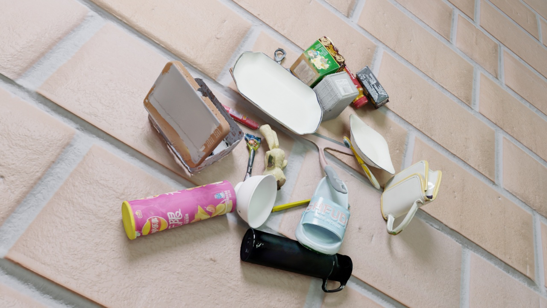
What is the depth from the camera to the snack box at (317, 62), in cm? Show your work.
Edge pixels: (299, 79), (337, 49)
True size parallel to the image plane: about 13.4 cm
Size in pixels = sqrt((337 - 299)^2 + (79 - 49)^2) = 48 px
Focal length: about 390 px
Depth = focal length * true size / size in pixels = 390 * 13.4 / 48 = 108.9 cm
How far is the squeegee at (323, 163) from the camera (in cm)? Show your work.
Edge pixels: (307, 133), (346, 193)
True size parallel to the image plane: about 17.4 cm
Size in pixels = sqrt((346 - 307)^2 + (193 - 133)^2) = 72 px
Depth = focal length * true size / size in pixels = 390 * 17.4 / 72 = 94.2 cm
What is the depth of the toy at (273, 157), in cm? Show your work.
Edge pixels: (273, 130), (278, 189)
True size parallel to the image plane: about 14.0 cm
Size in pixels = sqrt((278 - 273)^2 + (189 - 130)^2) = 59 px
Depth = focal length * true size / size in pixels = 390 * 14.0 / 59 = 92.5 cm
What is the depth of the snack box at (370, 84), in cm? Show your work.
Edge pixels: (359, 70), (383, 105)
True size parallel to the image plane: about 12.8 cm
Size in pixels = sqrt((383 - 359)^2 + (105 - 70)^2) = 42 px
Depth = focal length * true size / size in pixels = 390 * 12.8 / 42 = 118.9 cm
